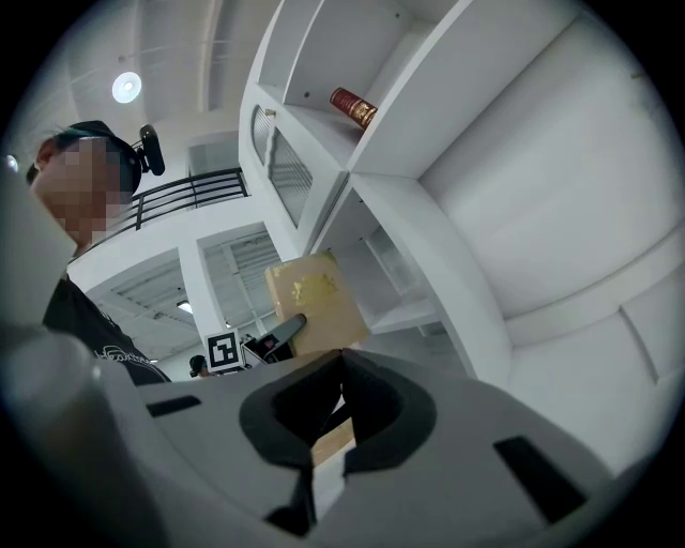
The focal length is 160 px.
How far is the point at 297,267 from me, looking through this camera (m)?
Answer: About 0.352 m.
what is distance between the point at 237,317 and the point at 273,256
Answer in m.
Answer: About 1.857 m.
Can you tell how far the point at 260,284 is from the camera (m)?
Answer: About 3.216 m.
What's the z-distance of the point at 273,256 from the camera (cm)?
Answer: About 273.8 cm.
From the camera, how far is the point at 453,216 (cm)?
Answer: About 33.3 cm.
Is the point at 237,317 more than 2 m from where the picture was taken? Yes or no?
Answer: Yes.
